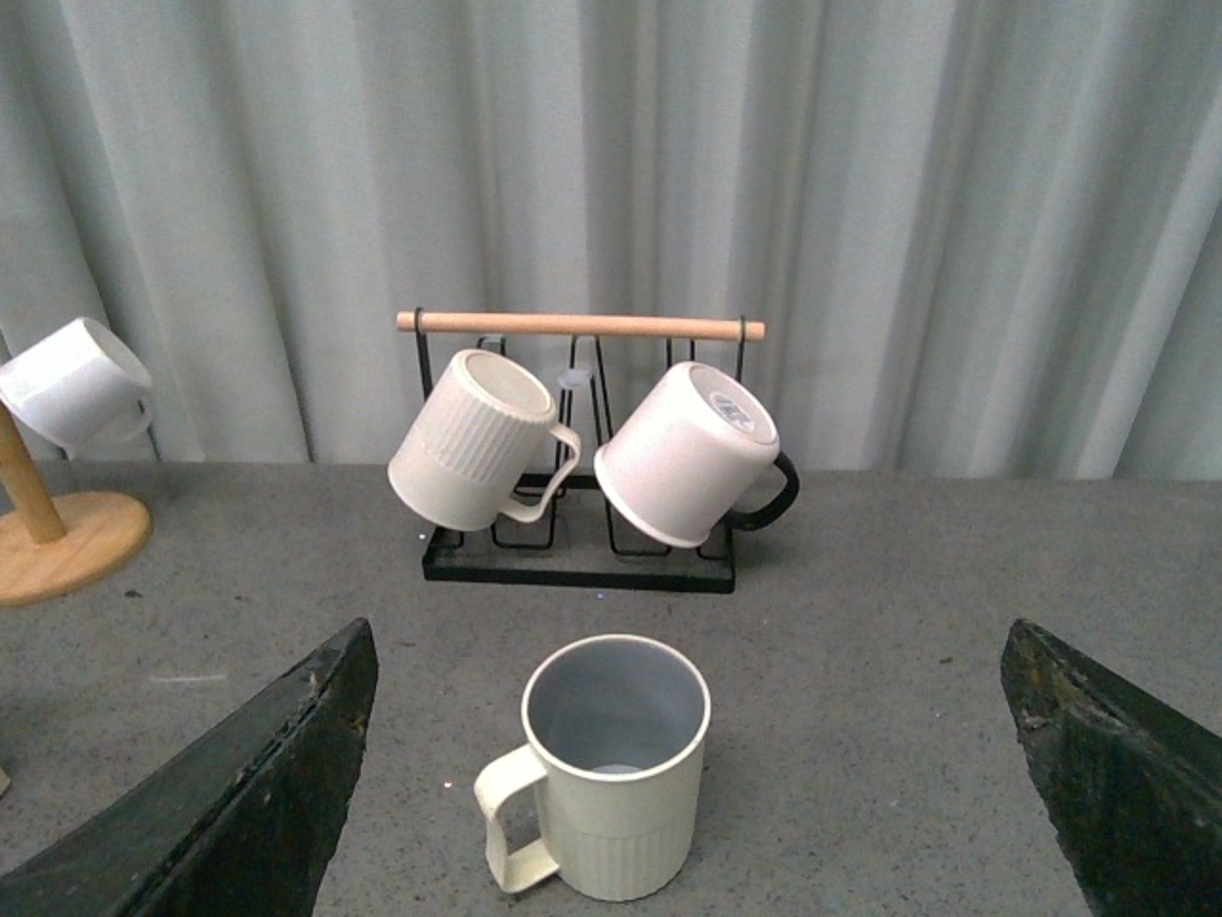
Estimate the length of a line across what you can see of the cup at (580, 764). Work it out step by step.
Actual size ≈ 8.2 cm
Edge pixels: (509, 754), (698, 782)
Apparent size = √((698 - 509)² + (782 - 754)²) = 191 px
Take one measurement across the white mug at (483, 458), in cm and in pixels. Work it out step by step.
Actual size ≈ 11.6 cm
Edge pixels: (441, 526), (535, 377)
Apparent size = √((535 - 441)² + (526 - 377)²) = 176 px
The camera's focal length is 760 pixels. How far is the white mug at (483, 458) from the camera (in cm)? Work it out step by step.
Distance from the camera = focal length × actual size / apparent size = 760 × 11.6 / 176 = 50.1 cm
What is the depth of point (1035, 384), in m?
0.660
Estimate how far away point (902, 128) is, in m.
0.552
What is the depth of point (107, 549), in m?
0.568
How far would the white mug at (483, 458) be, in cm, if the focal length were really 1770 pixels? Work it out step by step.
Distance from the camera = focal length × actual size / apparent size = 1770 × 11.6 / 176 = 116.7 cm
